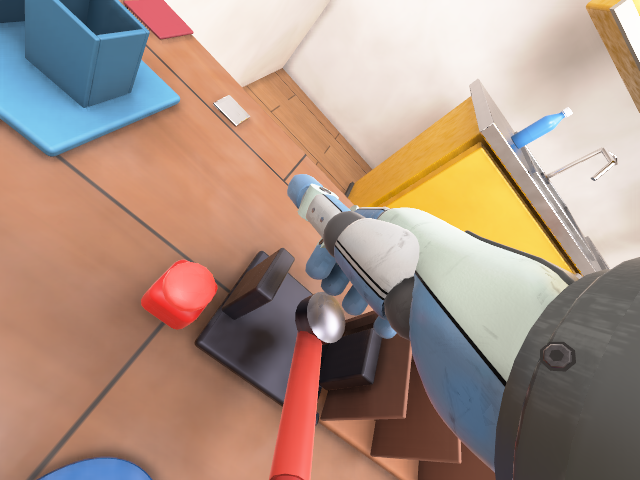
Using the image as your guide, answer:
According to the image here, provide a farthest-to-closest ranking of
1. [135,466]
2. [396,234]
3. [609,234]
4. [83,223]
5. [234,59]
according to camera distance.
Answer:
[609,234] → [234,59] → [83,223] → [135,466] → [396,234]

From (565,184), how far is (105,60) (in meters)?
2.532

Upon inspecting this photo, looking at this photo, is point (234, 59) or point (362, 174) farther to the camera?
point (362, 174)

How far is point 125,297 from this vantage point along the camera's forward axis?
0.160m

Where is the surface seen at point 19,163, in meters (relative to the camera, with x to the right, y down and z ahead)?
(-0.158, -0.040, 0.154)

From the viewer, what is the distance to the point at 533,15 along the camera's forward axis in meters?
1.510

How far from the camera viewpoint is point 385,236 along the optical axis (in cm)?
8.7

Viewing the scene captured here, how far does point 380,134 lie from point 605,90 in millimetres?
1247

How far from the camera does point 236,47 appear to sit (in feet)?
3.887

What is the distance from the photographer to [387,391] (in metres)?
0.171

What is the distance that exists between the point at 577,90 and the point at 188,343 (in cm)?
230.0

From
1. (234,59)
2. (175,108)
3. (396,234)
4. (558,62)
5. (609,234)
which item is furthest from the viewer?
(609,234)

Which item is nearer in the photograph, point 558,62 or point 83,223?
point 83,223

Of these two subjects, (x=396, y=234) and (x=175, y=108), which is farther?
(x=175, y=108)

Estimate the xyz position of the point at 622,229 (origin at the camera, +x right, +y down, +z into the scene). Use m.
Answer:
(2.095, -0.073, 2.019)

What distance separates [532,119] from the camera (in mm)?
1789

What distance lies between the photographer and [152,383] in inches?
5.96

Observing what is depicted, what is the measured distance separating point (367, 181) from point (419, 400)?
1.645 m

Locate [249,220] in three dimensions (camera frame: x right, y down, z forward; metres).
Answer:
(-0.058, -0.016, 0.239)

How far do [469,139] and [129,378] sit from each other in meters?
1.262

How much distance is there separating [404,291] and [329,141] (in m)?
2.105

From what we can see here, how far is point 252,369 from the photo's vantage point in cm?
18.1

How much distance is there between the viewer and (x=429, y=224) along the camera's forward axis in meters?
0.091
